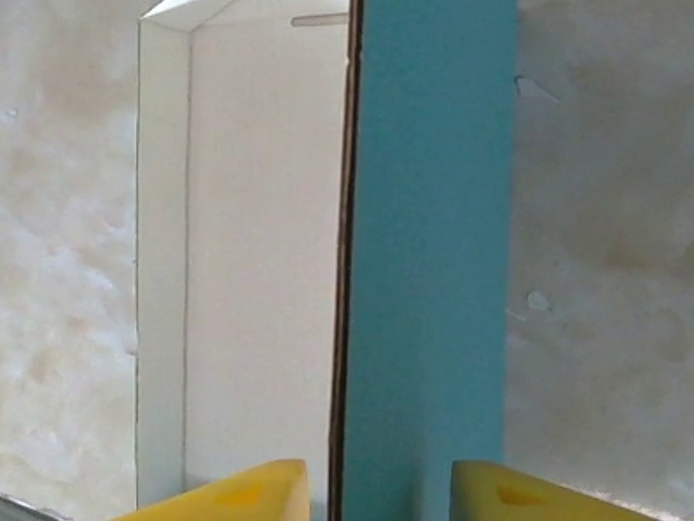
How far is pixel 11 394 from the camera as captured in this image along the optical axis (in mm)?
321

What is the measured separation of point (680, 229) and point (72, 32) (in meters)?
0.258

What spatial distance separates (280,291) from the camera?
0.269 meters

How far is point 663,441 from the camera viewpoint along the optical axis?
0.220 meters

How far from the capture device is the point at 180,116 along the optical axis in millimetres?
281

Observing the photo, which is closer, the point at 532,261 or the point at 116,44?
the point at 532,261

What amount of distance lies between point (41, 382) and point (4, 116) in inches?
4.78

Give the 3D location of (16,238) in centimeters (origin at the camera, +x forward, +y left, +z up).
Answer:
(31.6, 14.9, 1.0)

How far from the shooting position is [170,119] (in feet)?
0.927

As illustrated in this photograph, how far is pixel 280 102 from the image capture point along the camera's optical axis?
26.5cm

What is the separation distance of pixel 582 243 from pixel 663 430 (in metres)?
0.066

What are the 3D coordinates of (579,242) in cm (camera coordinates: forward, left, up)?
(22.7, -7.8, 0.6)

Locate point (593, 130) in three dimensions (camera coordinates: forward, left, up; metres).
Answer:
(0.224, -0.082, 0.043)

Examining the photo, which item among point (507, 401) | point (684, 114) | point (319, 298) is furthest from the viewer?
point (319, 298)

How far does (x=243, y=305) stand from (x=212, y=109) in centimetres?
7.9

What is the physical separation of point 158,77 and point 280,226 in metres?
0.081

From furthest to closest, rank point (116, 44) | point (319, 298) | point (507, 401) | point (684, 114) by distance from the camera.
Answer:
point (116, 44) > point (319, 298) > point (507, 401) > point (684, 114)

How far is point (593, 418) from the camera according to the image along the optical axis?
0.749 ft

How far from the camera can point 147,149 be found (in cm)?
28.7

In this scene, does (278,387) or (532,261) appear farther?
(278,387)

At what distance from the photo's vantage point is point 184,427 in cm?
28.7

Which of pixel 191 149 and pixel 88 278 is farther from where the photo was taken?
pixel 88 278

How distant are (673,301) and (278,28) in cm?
17.4
